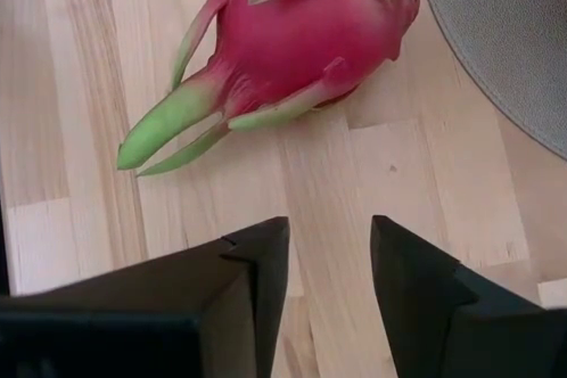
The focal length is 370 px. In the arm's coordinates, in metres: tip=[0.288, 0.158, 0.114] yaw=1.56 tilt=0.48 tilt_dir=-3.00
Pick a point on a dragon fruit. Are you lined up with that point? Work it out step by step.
Dragon fruit: pixel (314, 23)
Where the gripper would land: (324, 227)
Error right in the image ~ -0.004 m
Error up in the image ~ 0.087 m
Image right, in the arm's axes = (cos(yaw), sin(yaw)) = (cos(1.56), sin(1.56)) = (0.011, 1.000)
Image up, in the arm's axes = (-sin(yaw), cos(yaw)) = (-1.000, 0.011)
Move = error right * image right + error up * image up = -0.004 * (0.011, 1.000) + 0.087 * (-1.000, 0.011) = (-0.087, -0.003) m
Goal = tip + move = (0.288, 0.158) + (-0.087, -0.003) = (0.201, 0.155) m
Length of the move = sqrt((-0.087)**2 + (-0.003)**2) = 0.087 m
Lined up (within 0.02 m)? 0.087 >= 0.02, so no
